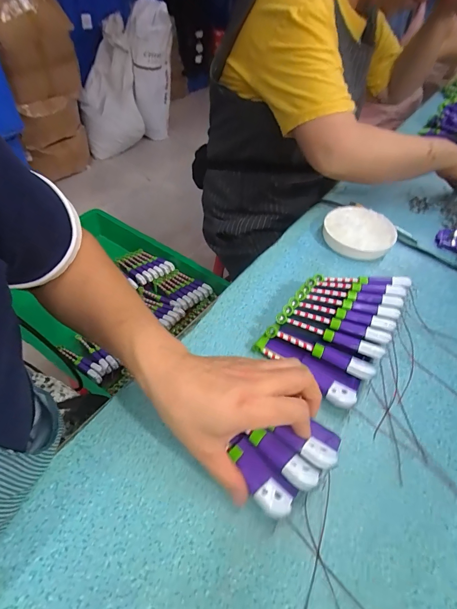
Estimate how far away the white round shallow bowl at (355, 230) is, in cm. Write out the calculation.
Opposite edges: (322, 233), (397, 233)
Real size ≈ 11.7 cm
Size in pixels = 397 - 322 = 75 px
Focal length ≈ 330 px
Distance from the camera = focal length * real size / size in pixels = 330 * 11.7 / 75 = 51.5 cm
